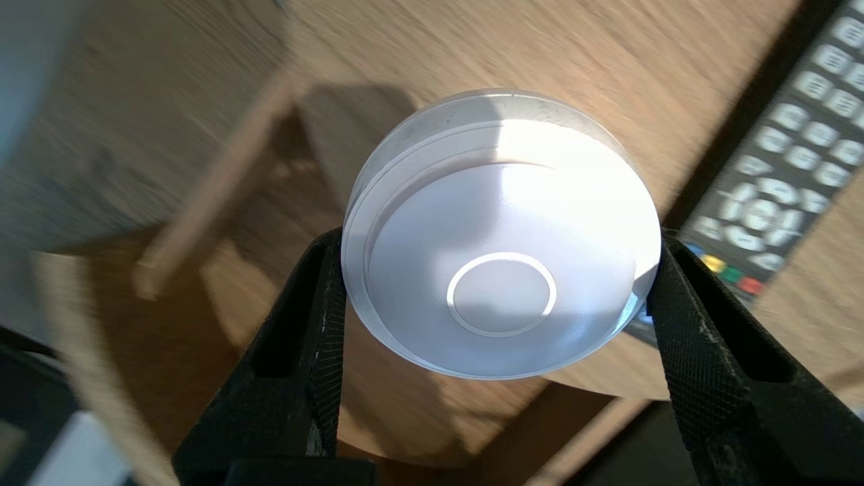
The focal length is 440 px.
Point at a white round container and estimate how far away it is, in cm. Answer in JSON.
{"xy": [513, 196], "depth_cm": 8.3}
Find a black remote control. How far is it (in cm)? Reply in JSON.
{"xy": [775, 168], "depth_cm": 17.4}
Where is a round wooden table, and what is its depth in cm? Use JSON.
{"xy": [539, 55], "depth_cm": 18.5}
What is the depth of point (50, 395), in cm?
32.2
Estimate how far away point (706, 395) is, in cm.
7.7
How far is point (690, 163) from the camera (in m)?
0.193
